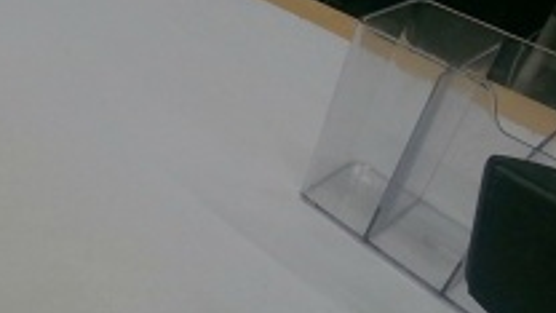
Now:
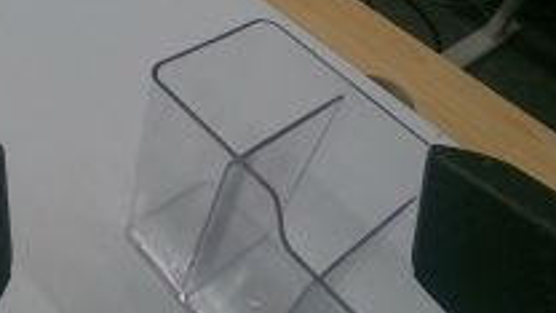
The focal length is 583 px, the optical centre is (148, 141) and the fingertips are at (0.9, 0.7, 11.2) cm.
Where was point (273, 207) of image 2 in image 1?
[491, 100]
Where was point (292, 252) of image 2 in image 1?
[509, 135]
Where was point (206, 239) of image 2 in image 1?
[392, 186]
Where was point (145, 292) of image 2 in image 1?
[329, 236]
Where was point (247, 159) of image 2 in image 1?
[460, 68]
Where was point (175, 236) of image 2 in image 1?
[343, 199]
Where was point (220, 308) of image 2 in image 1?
[402, 249]
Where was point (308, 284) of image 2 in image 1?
[530, 154]
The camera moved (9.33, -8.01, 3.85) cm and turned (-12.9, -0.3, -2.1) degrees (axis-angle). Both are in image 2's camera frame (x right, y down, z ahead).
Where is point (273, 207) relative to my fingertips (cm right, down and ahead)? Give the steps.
In image 1: (491, 100)
Lens distortion: small
Without the rotation = (491, 100) rotated by (12.9, 0.3, 2.1) degrees = (513, -23)
Disparity in x = 513 − 273 = 240 px
Pixels from centre = 513 − 148 = 365 px
Depth = (focal length × move right − pixels from centre × move ahead) ÷ disparity = (583 × 9.33 − 365 × 3.85) ÷ 240 = (5439.39 − 1405.25) ÷ 240 = 4034.14 ÷ 240 = 16.8 cm
Right of the camera = (x − centre x) × depth ÷ focal length = (273 − 148) × 16.8 ÷ 583 = 3.6 cm
Down from the camera = (y − centre y) × depth ÷ focal length = (207 − 141) × 16.8 ÷ 583 = 1.9 cm
From the fingertips = (right, down, depth) − fingertips = (3.6, 1.9, 16.8) − (0.9, 0.7, 11.2) = (2.7, 1.2, 5.6) cm
Between the fingers? no
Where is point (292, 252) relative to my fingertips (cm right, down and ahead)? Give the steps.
In image 1: (509, 135)
Lens distortion: small
Without the rotation = (509, 135) rotated by (12.9, 0.3, 2.1) degrees = (525, 15)
Disparity in y = 15 − 252 = -237 px
Pixels from centre = 15 − 141 = -126 px
Depth = (focal length × move down − pixels from centre × move ahead) ÷ disparity = (583 × (-8.01) − (-126) × 3.85) ÷ (-237) = (-4669.83 − (-485.1)) ÷ (-237) = -4184.73 ÷ (-237) = 17.7 cm
Right of the camera = (x − centre x) × depth ÷ focal length = (292 − 148) × 17.7 ÷ 583 = 4.4 cm
Down from the camera = (y − centre y) × depth ÷ focal length = (252 − 141) × 17.7 ÷ 583 = 3.4 cm
From the fingertips = (right, down, depth) − fingertips = (4.4, 3.4, 17.7) − (0.9, 0.7, 11.2) = (3.5, 2.7, 6.5) cm
Between the fingers? no
